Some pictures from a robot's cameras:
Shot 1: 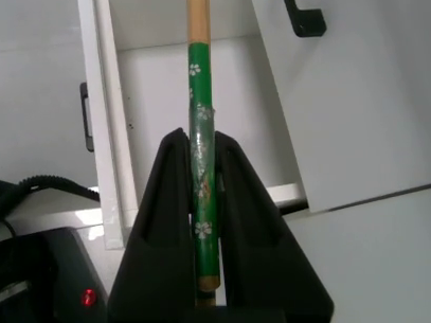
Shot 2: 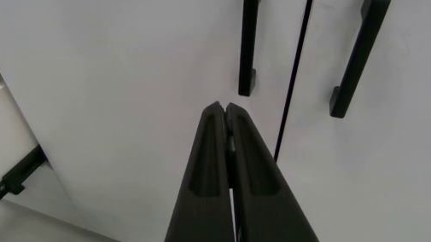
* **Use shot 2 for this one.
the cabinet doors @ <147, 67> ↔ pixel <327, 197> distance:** 0.264 m
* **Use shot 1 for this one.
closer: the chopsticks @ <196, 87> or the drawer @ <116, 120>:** The chopsticks
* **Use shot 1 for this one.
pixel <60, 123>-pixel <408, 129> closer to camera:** Pixel <408, 129>
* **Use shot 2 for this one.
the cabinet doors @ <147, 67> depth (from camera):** 0.290 m
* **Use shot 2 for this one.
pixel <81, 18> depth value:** 0.273 m
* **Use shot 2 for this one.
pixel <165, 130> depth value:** 0.346 m
